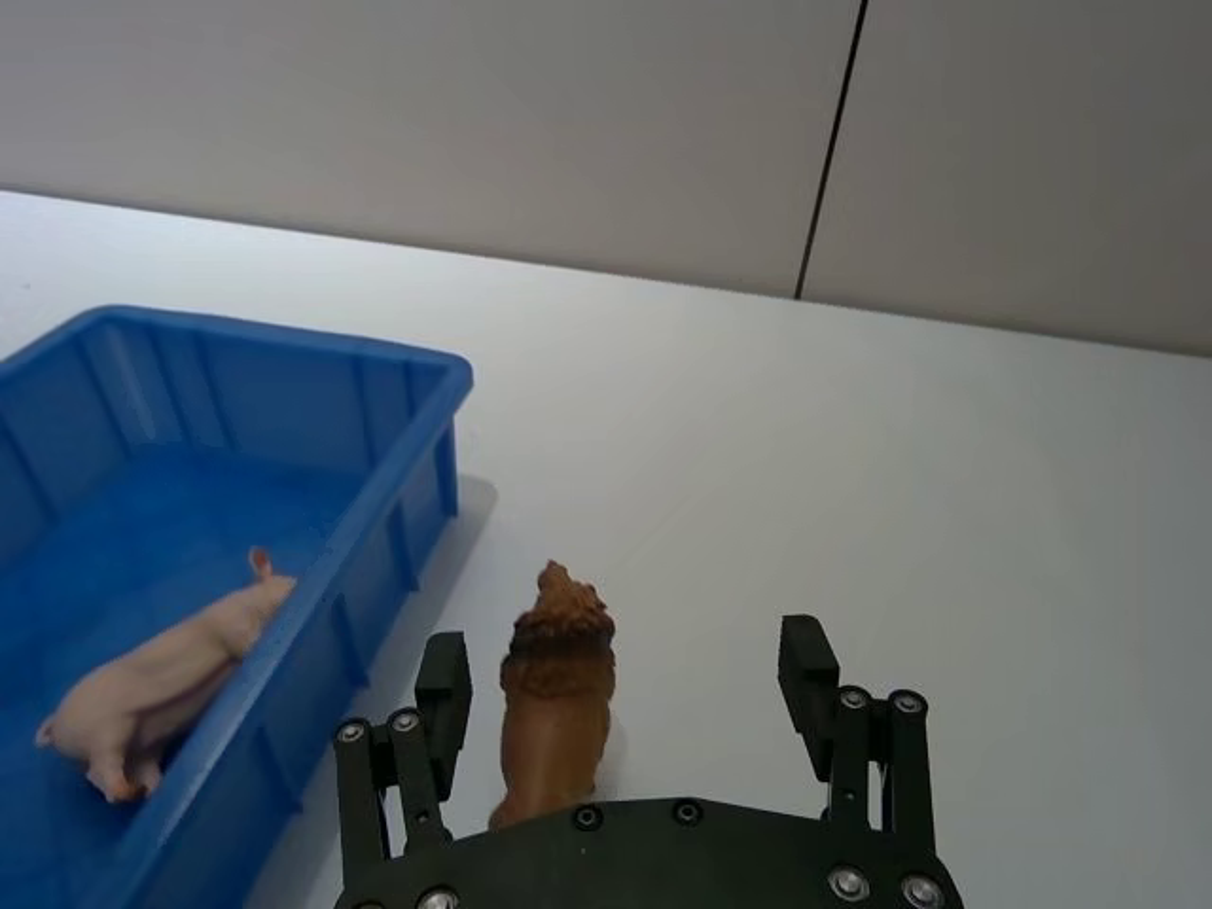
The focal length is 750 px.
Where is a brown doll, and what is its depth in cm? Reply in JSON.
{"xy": [557, 667], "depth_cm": 20.7}
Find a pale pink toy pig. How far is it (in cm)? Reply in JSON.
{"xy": [137, 701], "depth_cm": 22.2}
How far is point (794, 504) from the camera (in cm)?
36.7
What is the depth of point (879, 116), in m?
0.46
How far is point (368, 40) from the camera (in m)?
0.49
